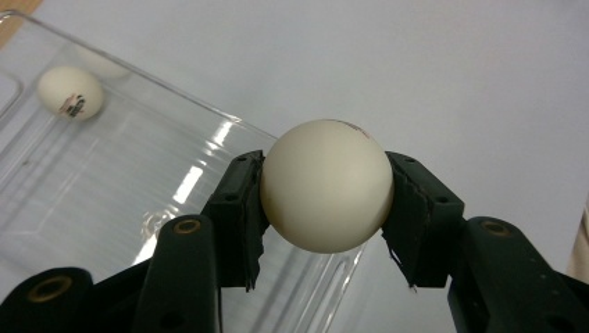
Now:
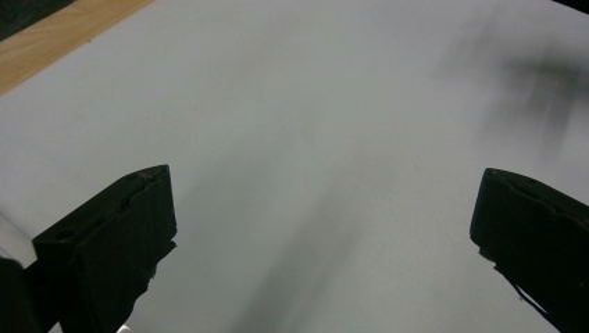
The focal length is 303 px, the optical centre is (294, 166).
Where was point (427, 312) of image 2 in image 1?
[454, 128]
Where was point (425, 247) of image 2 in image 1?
[452, 82]
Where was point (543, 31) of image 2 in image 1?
out of view
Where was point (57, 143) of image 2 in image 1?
[126, 26]
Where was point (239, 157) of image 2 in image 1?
[287, 22]
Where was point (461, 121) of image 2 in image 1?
out of view
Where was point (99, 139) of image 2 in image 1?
[160, 18]
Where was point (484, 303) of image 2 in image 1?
[498, 118]
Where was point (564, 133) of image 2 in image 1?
out of view
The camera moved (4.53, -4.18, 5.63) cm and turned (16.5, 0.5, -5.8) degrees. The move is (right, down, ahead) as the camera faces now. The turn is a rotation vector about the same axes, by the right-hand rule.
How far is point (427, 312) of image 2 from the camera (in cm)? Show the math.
In image 1: (454, 128)
Lens distortion: small
With the camera's turn undone = (454, 128) rotated by (-16.5, -0.5, 5.8) degrees = (451, 232)
Parallax in y = 232 − 312 = -80 px
Pixels from centre = 232 − 166 = 66 px
Depth = (focal length × move down − pixels from centre × move ahead) / parallax = (303 × (-4.18) − 66 × 5.63) / (-80) = (-1266.54 − 371.58) / (-80) = -1638.12 / (-80) = 20.5 cm
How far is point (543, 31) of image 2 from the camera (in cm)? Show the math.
In image 1: out of view, so can't triangulate
Depth by eye ≈ 36.7 cm
